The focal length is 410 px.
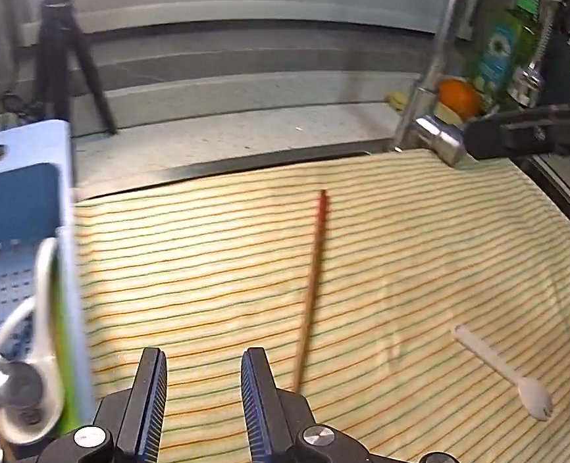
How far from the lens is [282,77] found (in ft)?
1.636

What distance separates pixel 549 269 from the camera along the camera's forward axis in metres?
0.352

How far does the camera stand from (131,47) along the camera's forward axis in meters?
0.416

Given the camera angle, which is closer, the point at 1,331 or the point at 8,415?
the point at 8,415

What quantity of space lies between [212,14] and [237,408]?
1.483 ft

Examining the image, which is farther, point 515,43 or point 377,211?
point 515,43

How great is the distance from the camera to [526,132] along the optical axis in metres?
0.143

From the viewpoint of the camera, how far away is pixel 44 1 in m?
0.262

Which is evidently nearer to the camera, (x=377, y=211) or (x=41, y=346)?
(x=41, y=346)

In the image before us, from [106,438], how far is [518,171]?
1.787 feet

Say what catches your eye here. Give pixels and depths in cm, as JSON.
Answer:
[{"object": "faucet", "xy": [443, 29], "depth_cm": 37.8}, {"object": "striped cloth", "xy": [409, 240], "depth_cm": 34.1}, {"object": "tripod", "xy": [64, 36], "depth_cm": 28.8}, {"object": "orange", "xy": [455, 95], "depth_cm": 59.5}, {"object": "small white plastic spoon", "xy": [505, 371], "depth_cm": 26.3}, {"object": "red-tipped chopstick", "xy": [310, 289], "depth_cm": 28.4}]

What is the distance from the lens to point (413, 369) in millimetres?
259

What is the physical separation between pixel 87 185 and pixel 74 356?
0.246 m

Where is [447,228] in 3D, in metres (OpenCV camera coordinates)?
(0.155, -0.004, 0.363)

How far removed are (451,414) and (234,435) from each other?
147 millimetres

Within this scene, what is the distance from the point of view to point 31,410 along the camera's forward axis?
0.185 m

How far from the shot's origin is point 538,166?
58.7 cm

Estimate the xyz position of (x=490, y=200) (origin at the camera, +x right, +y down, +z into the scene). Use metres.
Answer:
(0.232, -0.037, 0.410)
